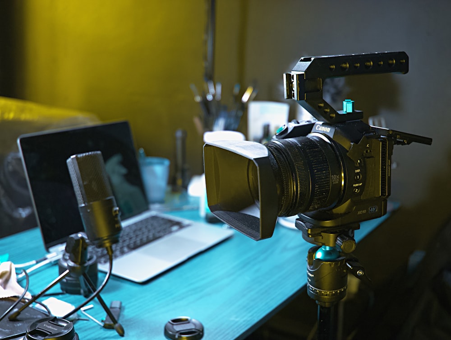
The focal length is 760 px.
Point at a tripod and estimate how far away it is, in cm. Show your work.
Position in the image: (80, 272)
Edge pixels: (70, 314), (85, 235)
Apparent span = √((85 − 70)² + (314 − 235)²) = 80 px
Actual span ≈ 11.2 cm
Distance = focal length × actual span ÷ apparent span = 760 × 11.2 ÷ 80 = 106.4 cm
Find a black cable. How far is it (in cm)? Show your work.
Position in the image: (99, 289)
Edge pixels: (65, 318), (112, 249)
Apparent span = √((112 − 65)² + (318 − 249)²) = 83 px
Actual span ≈ 11.2 cm
Distance = focal length × actual span ÷ apparent span = 760 × 11.2 ÷ 83 = 102.6 cm
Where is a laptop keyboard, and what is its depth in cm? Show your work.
Position in the image: (140, 235)
Edge pixels: (96, 255), (189, 221)
Apparent span = √((189 − 96)² + (255 − 221)²) = 99 px
Actual span ≈ 17.4 cm
Distance = focal length × actual span ÷ apparent span = 760 × 17.4 ÷ 99 = 133.6 cm
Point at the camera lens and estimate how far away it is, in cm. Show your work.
Position in the image: (306, 173)
Edge pixels: (295, 137), (317, 209)
Apparent span = √((317 − 295)² + (209 − 137)²) = 75 px
Actual span ≈ 9.6 cm
Distance = focal length × actual span ÷ apparent span = 760 × 9.6 ÷ 75 = 97.3 cm
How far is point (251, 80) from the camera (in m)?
1.681
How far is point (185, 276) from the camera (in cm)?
117.2
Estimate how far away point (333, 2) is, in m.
1.526
